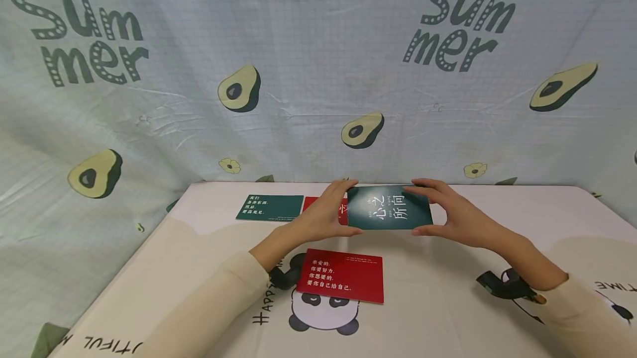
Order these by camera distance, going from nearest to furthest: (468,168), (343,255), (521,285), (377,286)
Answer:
(521,285)
(377,286)
(343,255)
(468,168)

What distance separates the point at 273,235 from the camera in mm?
367

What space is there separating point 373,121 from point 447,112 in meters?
0.151

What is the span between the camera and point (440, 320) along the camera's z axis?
35.9 centimetres

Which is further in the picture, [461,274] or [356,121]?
[356,121]

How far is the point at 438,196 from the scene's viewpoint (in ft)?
1.270

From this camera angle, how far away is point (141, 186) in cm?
49.0

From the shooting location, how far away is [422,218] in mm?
412

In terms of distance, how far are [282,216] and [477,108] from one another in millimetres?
483

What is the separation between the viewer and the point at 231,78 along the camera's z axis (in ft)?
1.526

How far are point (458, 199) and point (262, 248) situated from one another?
1.026 feet

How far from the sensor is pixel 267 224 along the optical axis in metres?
0.511

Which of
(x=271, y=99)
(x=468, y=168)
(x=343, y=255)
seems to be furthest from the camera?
(x=468, y=168)

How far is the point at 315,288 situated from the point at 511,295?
0.933ft

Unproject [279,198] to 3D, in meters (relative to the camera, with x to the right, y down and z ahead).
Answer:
(-0.102, 0.052, 0.587)

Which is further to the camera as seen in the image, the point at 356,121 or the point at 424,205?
the point at 356,121

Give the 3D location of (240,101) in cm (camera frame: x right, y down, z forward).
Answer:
(-16.8, -18.0, 49.5)

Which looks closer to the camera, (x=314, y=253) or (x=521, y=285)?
(x=521, y=285)

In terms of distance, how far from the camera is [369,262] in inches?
17.17

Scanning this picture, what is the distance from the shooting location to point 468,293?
387 mm

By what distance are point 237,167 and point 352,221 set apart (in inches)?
13.72

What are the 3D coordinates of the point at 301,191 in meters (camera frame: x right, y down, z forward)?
(-0.049, 0.034, 0.602)

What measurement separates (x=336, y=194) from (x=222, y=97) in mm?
320
